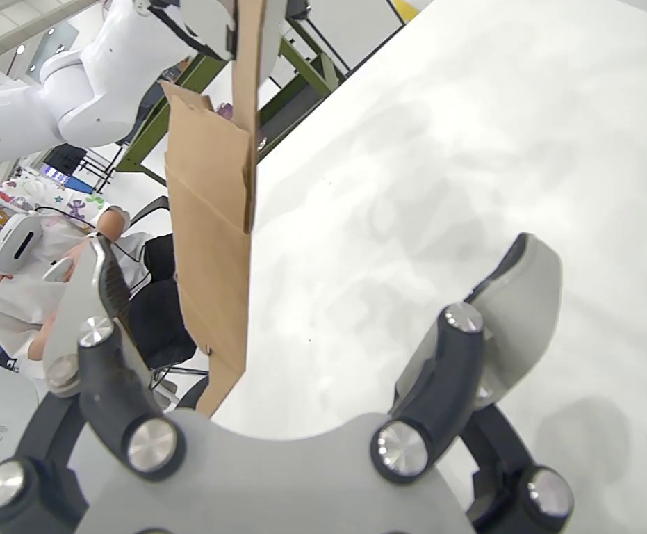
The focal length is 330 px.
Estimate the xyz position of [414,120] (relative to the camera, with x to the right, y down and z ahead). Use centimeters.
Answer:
(11.1, -17.9, 39.1)

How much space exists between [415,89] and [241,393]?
1.462 ft

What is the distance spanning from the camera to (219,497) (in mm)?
55

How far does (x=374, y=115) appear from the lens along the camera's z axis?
45.1 cm

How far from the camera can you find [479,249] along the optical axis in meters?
0.28

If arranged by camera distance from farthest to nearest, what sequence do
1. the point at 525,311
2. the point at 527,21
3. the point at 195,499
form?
the point at 527,21, the point at 525,311, the point at 195,499

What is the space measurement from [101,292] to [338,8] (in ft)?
5.14

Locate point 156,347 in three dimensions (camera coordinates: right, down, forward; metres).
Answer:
(-0.420, 0.201, 0.818)

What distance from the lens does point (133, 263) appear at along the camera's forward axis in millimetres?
885

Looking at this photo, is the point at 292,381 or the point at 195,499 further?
the point at 292,381

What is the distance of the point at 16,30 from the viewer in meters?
3.81

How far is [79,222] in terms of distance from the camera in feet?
2.72

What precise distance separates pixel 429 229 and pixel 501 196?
69 millimetres

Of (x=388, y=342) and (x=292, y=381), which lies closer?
(x=388, y=342)

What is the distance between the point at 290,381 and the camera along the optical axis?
1.222ft

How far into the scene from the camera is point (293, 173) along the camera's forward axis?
549 millimetres

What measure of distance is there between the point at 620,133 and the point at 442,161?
145 mm
